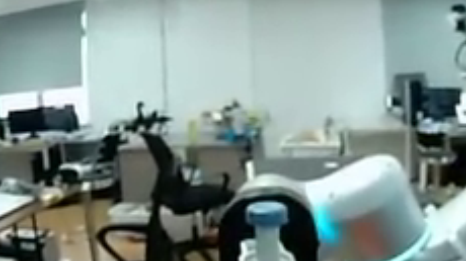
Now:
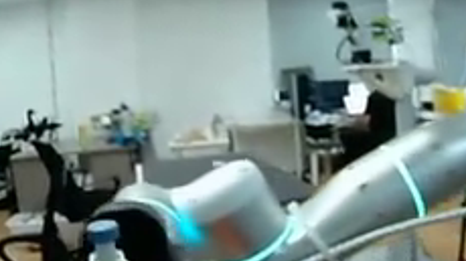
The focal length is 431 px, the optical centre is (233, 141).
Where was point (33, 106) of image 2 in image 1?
[143, 98]
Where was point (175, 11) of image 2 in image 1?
[289, 10]
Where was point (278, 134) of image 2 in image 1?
[390, 140]
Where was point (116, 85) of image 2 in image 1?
[228, 82]
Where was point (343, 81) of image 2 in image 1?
[455, 90]
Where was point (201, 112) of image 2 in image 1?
[314, 113]
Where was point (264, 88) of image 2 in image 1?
[377, 92]
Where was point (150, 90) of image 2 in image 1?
[263, 88]
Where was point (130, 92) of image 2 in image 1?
[243, 89]
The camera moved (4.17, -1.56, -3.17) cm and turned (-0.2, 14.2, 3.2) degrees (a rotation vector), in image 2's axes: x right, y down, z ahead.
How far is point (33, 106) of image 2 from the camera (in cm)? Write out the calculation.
Match in image 1: (143, 98)
Lens distortion: too large to triangulate
Depth ≈ 475.1 cm
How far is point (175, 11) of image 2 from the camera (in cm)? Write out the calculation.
Match in image 1: (289, 10)
Lens distortion: too large to triangulate
Depth ≈ 488.2 cm
